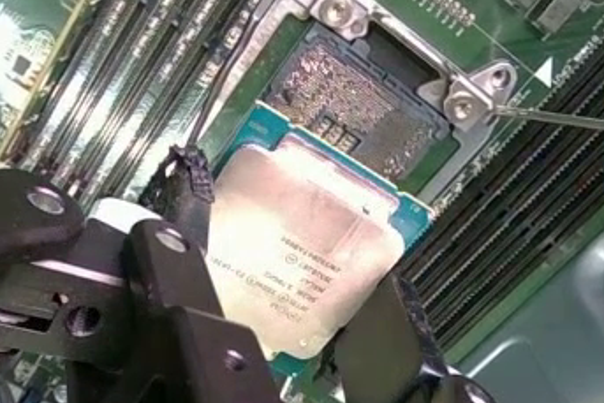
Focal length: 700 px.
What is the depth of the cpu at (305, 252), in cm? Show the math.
Physical span ≈ 4.2 cm
Opposite edges: (216, 194), (369, 294)
Span in pixels = sqrt((369 - 216)^2 + (294 - 194)^2) = 183 px
Distance from the camera = focal length * physical span / span in pixels = 700 * 4.2 / 183 = 16.1 cm
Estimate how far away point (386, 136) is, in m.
0.210
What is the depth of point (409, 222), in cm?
15.4
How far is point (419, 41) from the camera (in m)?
0.195
